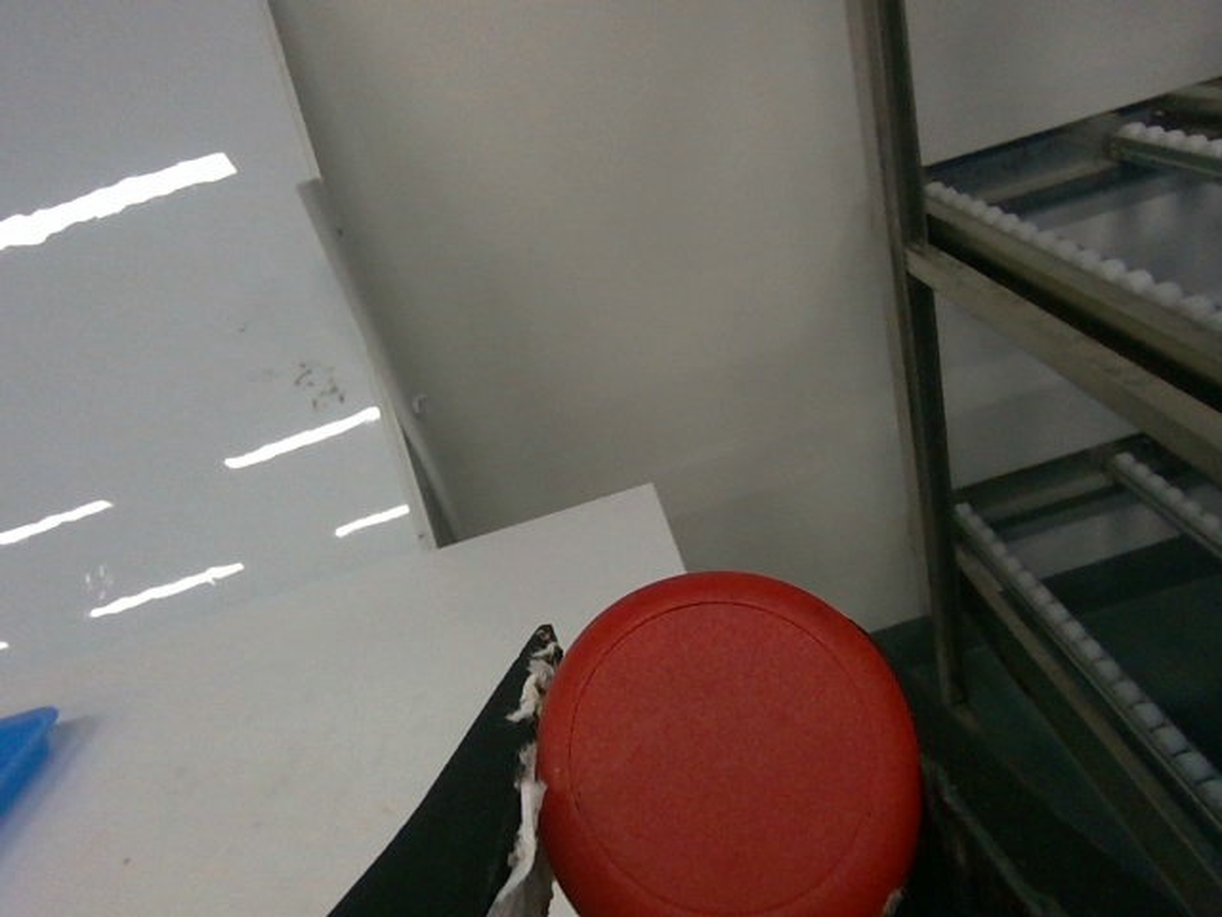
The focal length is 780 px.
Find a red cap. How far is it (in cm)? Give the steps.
Pixel: (728, 744)
Edges: (539, 745), (915, 745)
Span in the image = 915 - 539 = 376 px
Actual span ≈ 3.5 cm
Depth = focal length · actual span / span in the image = 780 · 3.5 / 376 = 7.3 cm
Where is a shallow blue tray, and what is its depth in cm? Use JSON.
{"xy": [31, 749], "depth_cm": 66.8}
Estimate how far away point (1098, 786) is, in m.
0.930
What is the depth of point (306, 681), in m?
0.699
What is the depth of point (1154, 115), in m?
1.098
